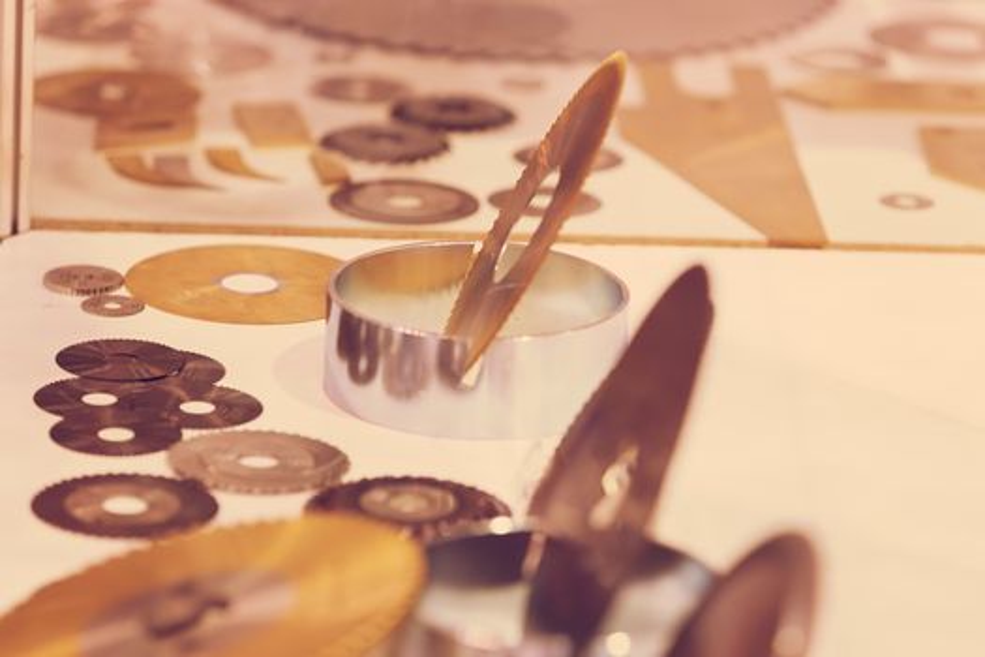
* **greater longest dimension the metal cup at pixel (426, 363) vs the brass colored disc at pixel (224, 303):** the metal cup
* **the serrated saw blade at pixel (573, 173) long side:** 13.0 centimeters
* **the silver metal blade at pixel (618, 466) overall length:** 12.4 centimeters
